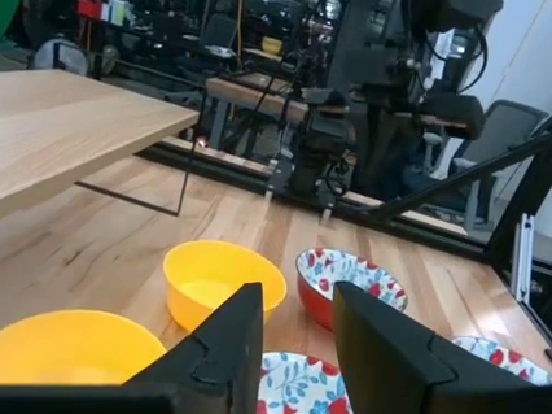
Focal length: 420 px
To line up with the small round bowl @ (325, 265), should the gripper head left or head right? -> Right.
is the small round bowl @ (325, 265) left or right of the yellow mini bowl @ (210, 266) in this picture? -> Right.
